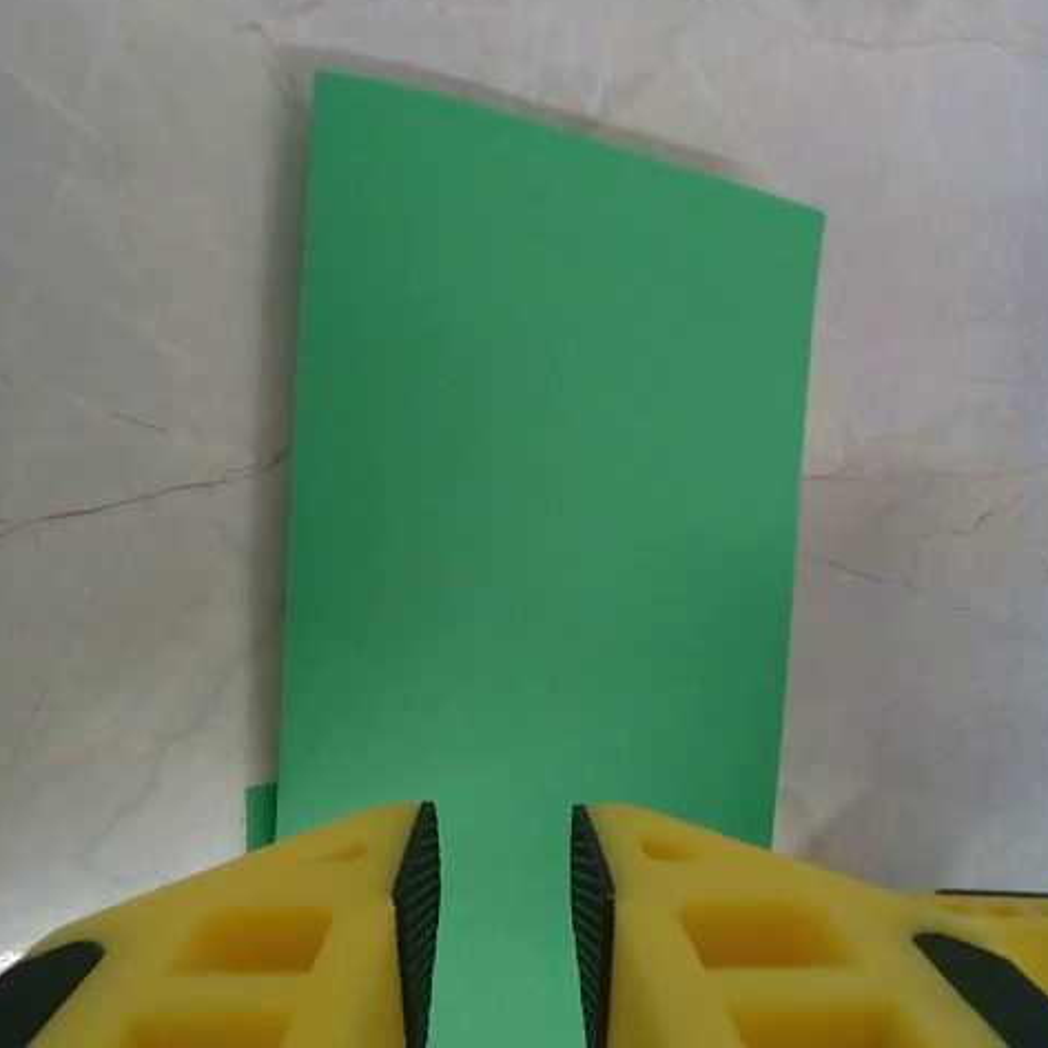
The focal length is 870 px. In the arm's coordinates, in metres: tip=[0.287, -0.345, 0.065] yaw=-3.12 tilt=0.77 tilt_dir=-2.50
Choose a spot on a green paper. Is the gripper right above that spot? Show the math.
Green paper: at (557, 348)
Where the gripper would land: (336, 762)
Offset right in the picture ≈ 0.035 m
Offset up in the picture ≈ 0.060 m
Picture right, in the arm's axes = (cos(yaw), sin(yaw)) = (cos(-3.12), sin(-3.12)) = (-1.000, -0.022)
Picture up, in the arm's axes = (-sin(yaw), cos(yaw)) = (0.022, -1.000)
Move = offset right · picture right + offset up · picture up = 0.035 · (-1.000, -0.022) + 0.060 · (0.022, -1.000) = (-0.034, -0.061) m
New position = tip + move = (0.287, -0.345) + (-0.034, -0.061) = (0.253, -0.406) m
Length of the move = √((-0.034)² + (-0.061)²) = 0.070 m
Lined up (within 0.02 m)? 0.070 ≥ 0.02, so no
